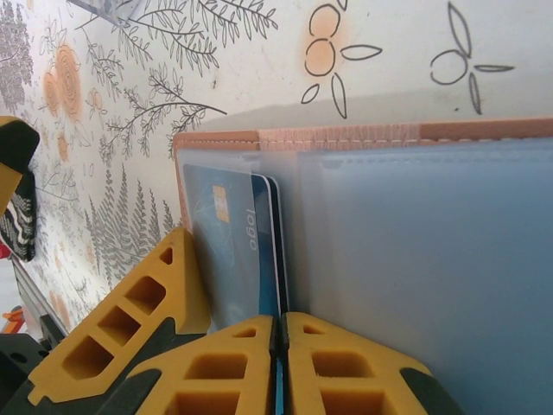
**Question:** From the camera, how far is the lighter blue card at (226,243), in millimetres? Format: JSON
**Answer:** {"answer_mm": 109}

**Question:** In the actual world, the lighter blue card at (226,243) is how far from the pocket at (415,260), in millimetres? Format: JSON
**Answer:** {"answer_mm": 60}

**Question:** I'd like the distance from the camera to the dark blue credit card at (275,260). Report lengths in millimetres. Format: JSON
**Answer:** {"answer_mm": 92}

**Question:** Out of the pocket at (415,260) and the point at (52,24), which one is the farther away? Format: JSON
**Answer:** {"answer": "point at (52,24)"}

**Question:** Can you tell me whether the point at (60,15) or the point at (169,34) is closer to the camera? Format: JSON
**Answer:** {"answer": "point at (169,34)"}

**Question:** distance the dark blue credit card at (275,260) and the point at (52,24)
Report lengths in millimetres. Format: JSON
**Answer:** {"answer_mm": 228}

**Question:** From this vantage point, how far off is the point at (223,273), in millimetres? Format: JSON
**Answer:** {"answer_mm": 115}

